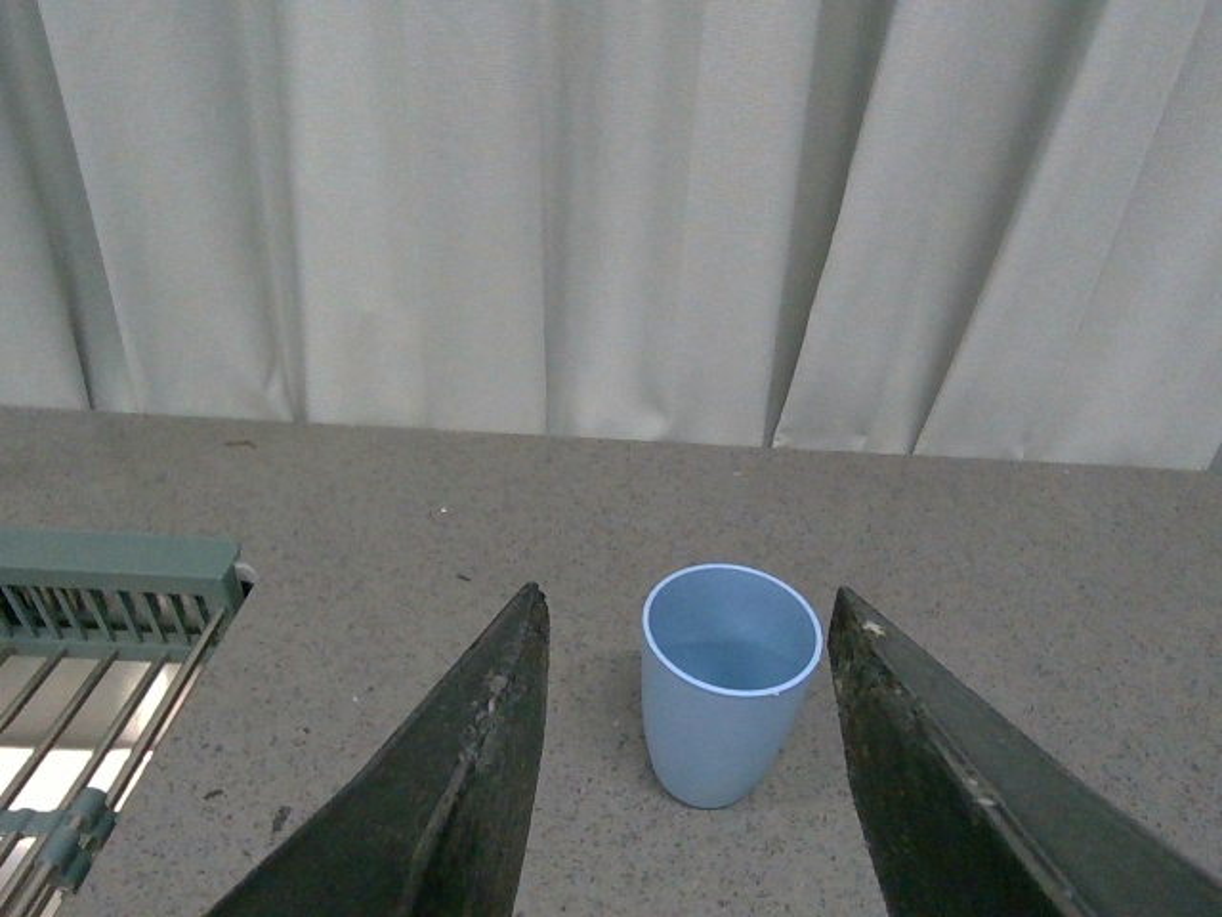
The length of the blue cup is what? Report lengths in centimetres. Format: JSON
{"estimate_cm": 11.5}
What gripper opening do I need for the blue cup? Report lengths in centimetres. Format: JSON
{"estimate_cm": 7.3}
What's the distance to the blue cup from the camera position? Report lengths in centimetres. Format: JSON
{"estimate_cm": 30.9}
